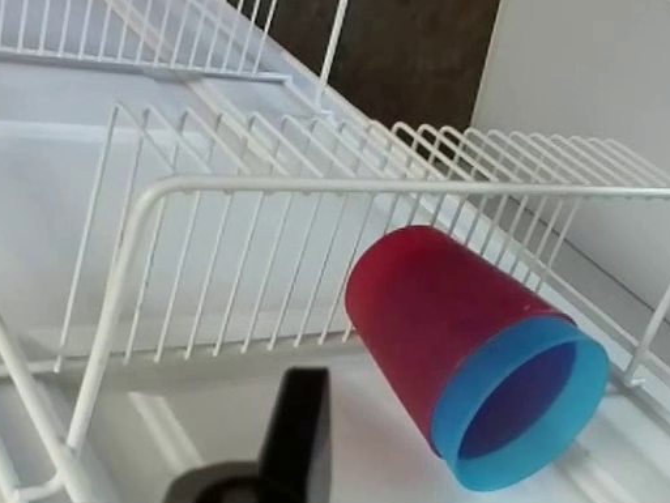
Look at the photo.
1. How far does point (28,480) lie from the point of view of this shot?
It's about 31.7 centimetres away.
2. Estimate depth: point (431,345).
35.8 centimetres or so.
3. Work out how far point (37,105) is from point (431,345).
About 33.2 centimetres apart.
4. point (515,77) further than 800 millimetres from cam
Yes.
